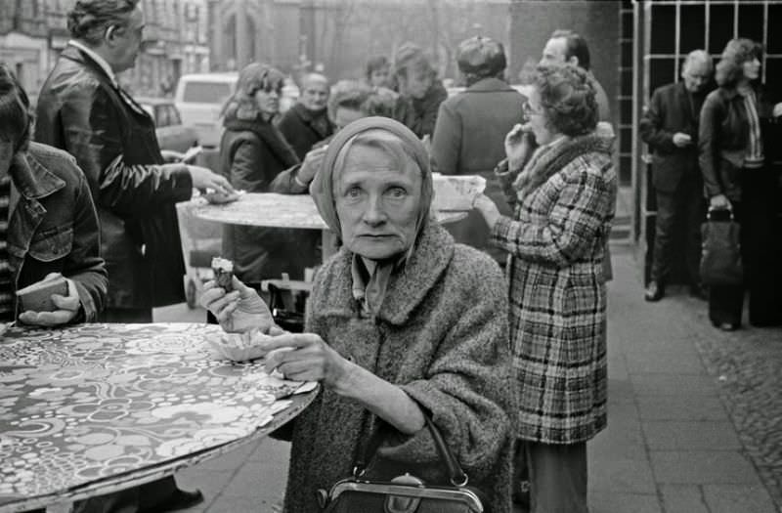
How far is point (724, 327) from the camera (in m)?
8.69
